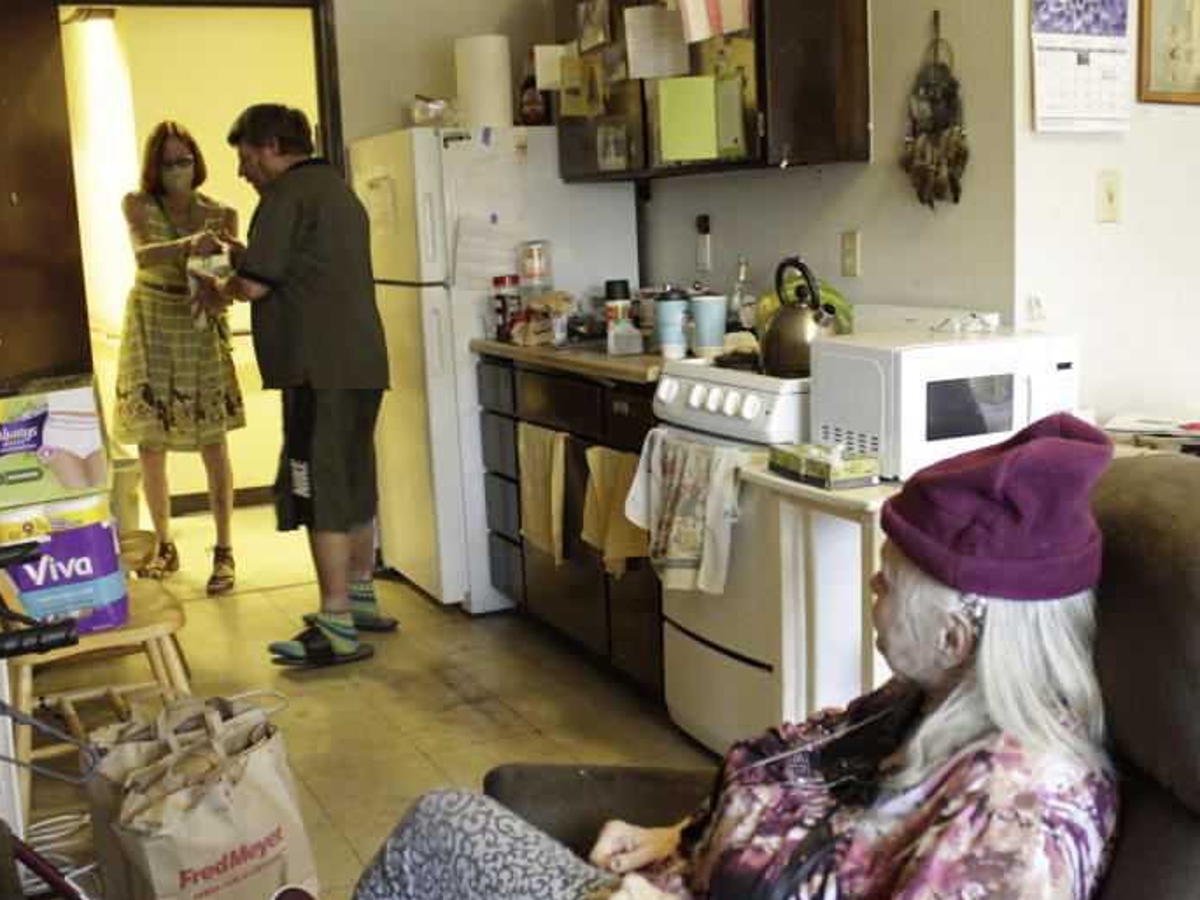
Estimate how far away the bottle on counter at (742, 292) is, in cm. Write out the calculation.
Edges: (744, 254), (741, 330)
True size ≈ 20.7 cm
Apparent size = √((744 − 741)² + (330 − 254)²) = 76 px
Focal length ≈ 1410 px
Depth = focal length × true size ÷ apparent size = 1410 × 20.7 ÷ 76 = 384.0 cm
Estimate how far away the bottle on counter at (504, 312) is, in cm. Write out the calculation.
Edges: (504, 274), (509, 343)
True size ≈ 20.9 cm
Apparent size = √((509 − 504)² + (343 − 274)²) = 69 px
Depth = focal length × true size ÷ apparent size = 1410 × 20.9 ÷ 69 = 427.1 cm
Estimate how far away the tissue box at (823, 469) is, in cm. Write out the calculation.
Edges: (768, 462), (879, 471)
True size ≈ 20.5 cm
Apparent size = √((879 − 768)² + (471 − 462)²) = 111 px
Depth = focal length × true size ÷ apparent size = 1410 × 20.5 ÷ 111 = 260.4 cm
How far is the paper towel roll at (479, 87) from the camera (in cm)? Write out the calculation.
Edges: (481, 34), (485, 128)
True size ≈ 29.7 cm
Apparent size = √((485 − 481)² + (128 − 34)²) = 94 px
Depth = focal length × true size ÷ apparent size = 1410 × 29.7 ÷ 94 = 445.5 cm
